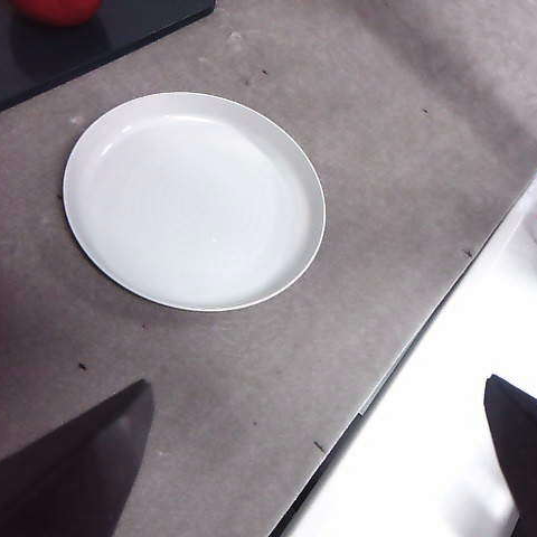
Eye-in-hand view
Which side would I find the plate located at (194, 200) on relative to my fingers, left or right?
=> Left.
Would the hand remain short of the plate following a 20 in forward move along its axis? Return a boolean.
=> False
